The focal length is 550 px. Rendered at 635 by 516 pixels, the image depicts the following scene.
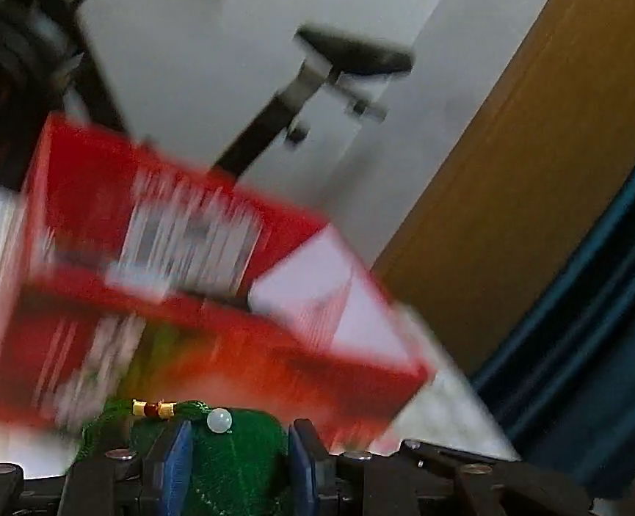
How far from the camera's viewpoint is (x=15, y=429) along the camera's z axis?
30.1 cm

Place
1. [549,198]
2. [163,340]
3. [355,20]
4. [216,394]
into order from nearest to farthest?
[163,340] < [216,394] < [549,198] < [355,20]

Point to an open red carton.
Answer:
(203,304)

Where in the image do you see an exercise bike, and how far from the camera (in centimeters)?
[321,84], 111.5 centimeters

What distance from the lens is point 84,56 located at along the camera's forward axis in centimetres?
102.2

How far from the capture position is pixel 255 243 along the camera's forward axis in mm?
560

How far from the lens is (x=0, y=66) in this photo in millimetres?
955

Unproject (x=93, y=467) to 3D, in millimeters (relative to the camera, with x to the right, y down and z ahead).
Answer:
(-40, 38, 89)

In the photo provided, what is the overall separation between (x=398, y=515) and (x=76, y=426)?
297 mm

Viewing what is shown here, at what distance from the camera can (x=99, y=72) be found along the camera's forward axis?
1039 mm

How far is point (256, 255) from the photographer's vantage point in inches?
22.33

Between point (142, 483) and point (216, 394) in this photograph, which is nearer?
point (142, 483)

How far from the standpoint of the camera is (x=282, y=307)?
0.549 meters

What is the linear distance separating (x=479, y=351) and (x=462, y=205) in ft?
1.030

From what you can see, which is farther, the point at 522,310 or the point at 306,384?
the point at 522,310

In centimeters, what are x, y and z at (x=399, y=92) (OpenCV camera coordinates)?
(21.4, -41.6, 133.3)

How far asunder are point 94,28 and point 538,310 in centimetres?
121.7

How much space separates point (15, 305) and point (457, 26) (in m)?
1.217

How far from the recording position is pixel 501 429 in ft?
3.459
